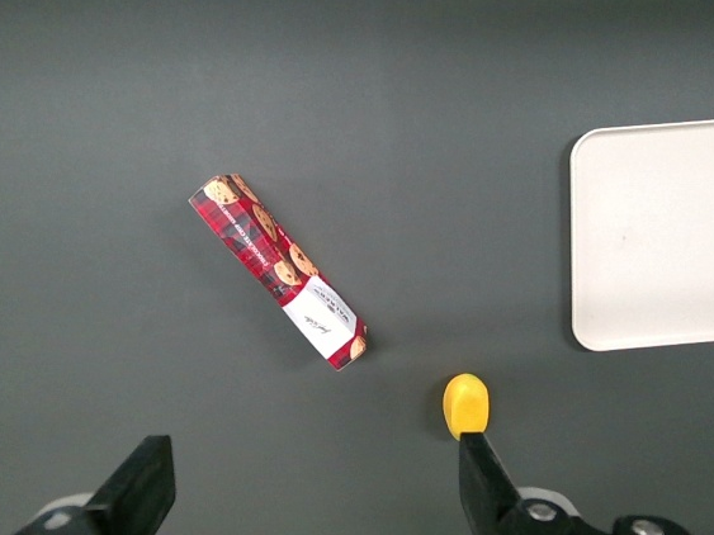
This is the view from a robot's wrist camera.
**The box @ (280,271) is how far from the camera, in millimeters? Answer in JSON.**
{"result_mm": 499}

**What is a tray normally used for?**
It is used for holding or carrying items.

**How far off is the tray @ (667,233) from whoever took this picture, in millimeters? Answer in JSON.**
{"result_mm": 596}

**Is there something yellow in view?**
Yes, there is.

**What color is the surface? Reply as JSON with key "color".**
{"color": "gray"}

